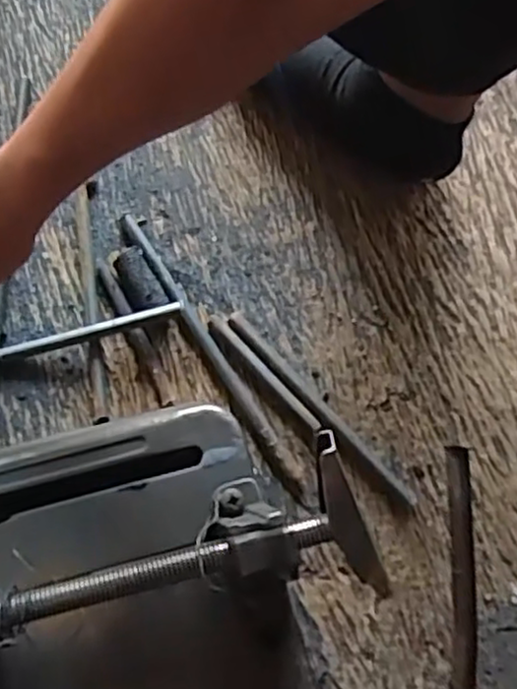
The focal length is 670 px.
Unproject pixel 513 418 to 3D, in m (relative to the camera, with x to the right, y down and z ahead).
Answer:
(0.196, 0.051, 0.607)

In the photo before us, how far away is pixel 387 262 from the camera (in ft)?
2.01

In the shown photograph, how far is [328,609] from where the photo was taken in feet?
1.80

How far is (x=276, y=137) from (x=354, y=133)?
69 mm

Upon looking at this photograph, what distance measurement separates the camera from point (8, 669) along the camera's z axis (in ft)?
1.42

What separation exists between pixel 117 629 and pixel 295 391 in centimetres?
21.7

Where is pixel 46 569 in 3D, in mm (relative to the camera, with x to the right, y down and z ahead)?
(-141, 144, 453)

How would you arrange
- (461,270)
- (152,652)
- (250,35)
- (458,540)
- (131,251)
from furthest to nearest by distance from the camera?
1. (461,270)
2. (131,251)
3. (152,652)
4. (458,540)
5. (250,35)

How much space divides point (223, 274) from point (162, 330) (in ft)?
0.23

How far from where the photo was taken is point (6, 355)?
0.52 m

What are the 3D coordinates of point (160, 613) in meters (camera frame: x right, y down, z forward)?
(-0.068, 0.168, 0.463)

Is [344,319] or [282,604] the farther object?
[344,319]

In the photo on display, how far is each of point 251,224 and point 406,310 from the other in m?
0.15

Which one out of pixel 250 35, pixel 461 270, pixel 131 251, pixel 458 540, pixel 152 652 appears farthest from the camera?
pixel 461 270

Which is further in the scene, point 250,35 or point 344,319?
point 344,319

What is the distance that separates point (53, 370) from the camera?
536mm

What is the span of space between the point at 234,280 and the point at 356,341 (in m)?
0.11

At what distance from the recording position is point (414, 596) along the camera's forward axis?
565mm

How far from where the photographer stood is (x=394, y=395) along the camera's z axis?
23.26 inches

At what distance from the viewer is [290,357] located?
57.6 centimetres

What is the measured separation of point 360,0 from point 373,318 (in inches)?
13.91

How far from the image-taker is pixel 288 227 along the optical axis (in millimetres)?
595
